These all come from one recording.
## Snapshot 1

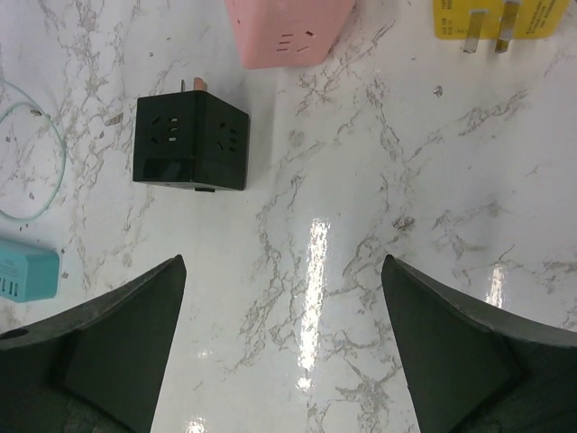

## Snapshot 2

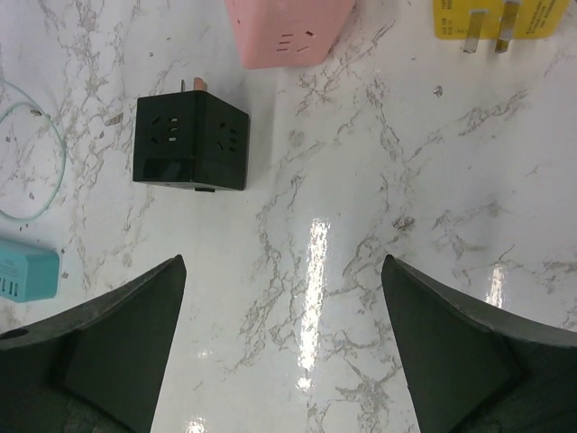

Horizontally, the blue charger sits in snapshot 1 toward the left.
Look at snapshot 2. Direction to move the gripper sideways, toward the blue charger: left.
